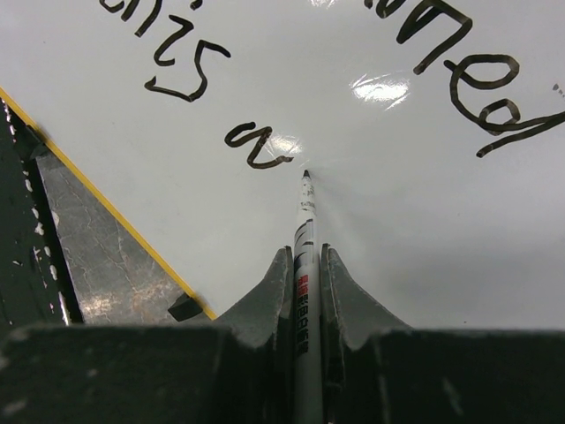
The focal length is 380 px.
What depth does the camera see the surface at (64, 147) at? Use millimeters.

268 mm.

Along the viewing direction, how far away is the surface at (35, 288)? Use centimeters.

29.8 cm.

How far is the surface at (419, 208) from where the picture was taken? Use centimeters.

17.3 cm.

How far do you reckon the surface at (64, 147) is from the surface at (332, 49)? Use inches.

7.9 in.

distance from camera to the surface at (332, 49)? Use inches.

6.2 in.

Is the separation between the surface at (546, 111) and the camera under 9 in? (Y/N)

Y.

